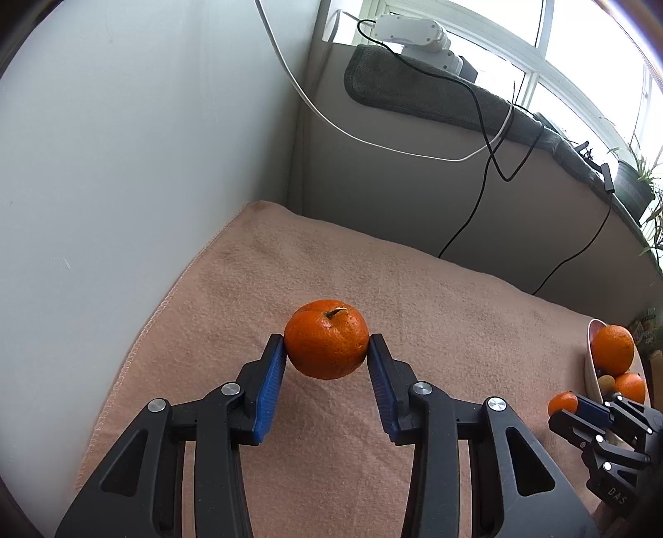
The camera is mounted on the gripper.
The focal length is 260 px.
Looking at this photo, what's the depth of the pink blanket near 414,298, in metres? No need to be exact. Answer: Roughly 0.20 metres.
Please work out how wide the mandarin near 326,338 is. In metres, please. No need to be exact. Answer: Close to 0.04 metres.
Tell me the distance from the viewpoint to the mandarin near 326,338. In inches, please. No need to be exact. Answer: Depth: 4 inches.
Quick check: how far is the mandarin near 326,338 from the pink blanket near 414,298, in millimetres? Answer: Around 119 millimetres, point to point.
